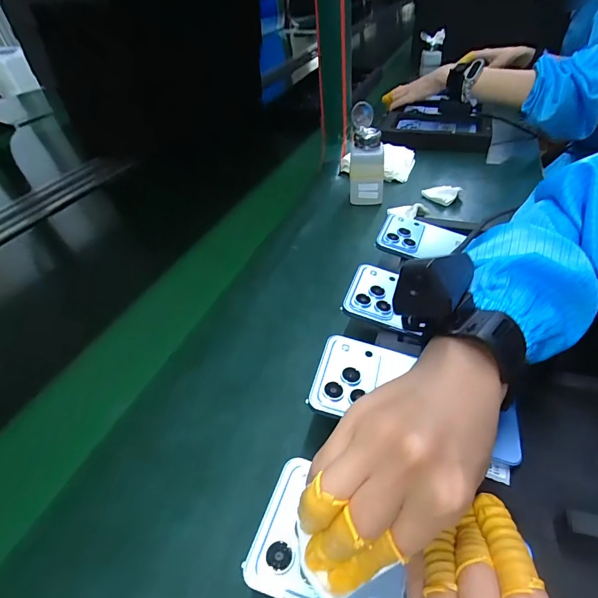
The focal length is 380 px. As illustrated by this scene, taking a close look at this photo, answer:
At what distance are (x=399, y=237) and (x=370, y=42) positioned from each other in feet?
7.39

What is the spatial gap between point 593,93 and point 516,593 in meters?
0.74

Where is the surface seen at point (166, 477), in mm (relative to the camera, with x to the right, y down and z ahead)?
(-99, 137, 288)

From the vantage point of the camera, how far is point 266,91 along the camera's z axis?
1.33 m

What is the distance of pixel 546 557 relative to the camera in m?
0.21

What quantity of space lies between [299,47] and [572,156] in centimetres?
169.0

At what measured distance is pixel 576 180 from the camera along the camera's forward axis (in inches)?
10.56

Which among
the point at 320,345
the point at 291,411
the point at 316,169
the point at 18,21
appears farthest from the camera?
the point at 18,21

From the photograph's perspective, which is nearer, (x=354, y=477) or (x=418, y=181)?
(x=354, y=477)

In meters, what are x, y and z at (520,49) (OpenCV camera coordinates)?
(0.540, -0.597, 0.917)

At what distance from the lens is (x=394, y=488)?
0.510ft

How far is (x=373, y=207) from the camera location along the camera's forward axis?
0.60 meters

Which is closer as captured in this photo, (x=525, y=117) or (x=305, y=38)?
(x=525, y=117)

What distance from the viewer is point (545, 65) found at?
63.4 cm

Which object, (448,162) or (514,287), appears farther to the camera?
(448,162)

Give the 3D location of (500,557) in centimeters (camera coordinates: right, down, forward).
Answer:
(10.1, 12.9, 16.8)

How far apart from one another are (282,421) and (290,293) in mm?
173

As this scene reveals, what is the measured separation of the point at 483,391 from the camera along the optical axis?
0.618 ft

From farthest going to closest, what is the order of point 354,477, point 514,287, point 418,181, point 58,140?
1. point 58,140
2. point 418,181
3. point 514,287
4. point 354,477

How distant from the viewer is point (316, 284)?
46.6cm

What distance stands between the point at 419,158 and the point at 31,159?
6.309 ft

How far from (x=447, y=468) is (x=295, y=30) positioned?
92.14 inches

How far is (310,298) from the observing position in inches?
17.62
